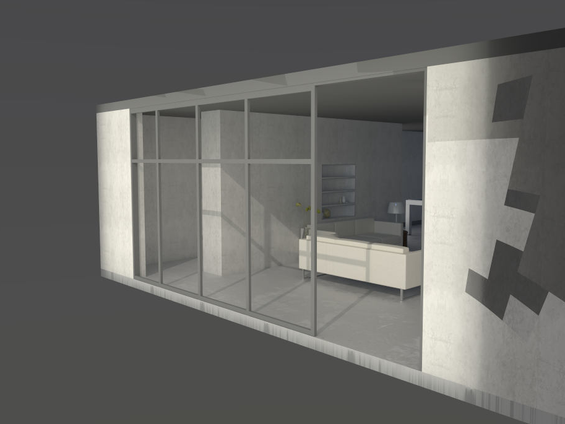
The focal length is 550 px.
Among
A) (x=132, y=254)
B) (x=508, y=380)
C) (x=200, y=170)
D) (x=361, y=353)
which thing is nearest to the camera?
(x=508, y=380)

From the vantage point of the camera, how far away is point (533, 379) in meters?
3.89

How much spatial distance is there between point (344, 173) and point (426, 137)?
19.9 feet

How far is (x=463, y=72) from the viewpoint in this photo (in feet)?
13.5

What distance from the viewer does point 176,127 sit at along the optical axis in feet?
31.3

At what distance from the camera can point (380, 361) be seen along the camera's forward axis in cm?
489

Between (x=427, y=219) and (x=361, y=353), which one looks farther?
(x=361, y=353)

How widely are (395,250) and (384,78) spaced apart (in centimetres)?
265

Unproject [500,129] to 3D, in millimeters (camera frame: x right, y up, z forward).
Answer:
(1579, 599, 3925)

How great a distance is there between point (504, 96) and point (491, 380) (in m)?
2.11

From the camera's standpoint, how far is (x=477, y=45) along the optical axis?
401 cm

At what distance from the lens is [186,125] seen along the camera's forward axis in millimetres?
9666

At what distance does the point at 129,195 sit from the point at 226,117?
72.6 inches

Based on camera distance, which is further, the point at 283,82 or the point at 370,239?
the point at 370,239

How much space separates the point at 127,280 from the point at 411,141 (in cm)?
882

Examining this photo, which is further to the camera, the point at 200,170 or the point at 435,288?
the point at 200,170

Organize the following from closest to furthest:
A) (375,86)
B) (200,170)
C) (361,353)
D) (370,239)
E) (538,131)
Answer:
(538,131), (361,353), (375,86), (200,170), (370,239)

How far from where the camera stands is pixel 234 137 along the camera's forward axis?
8361mm

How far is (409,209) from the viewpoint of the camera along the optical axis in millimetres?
12693

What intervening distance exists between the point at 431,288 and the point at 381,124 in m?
6.81

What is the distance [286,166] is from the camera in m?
9.14

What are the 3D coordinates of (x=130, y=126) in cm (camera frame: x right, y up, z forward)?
(-220, 124, 798)

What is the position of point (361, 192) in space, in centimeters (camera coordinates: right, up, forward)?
(151, 38, 1051)
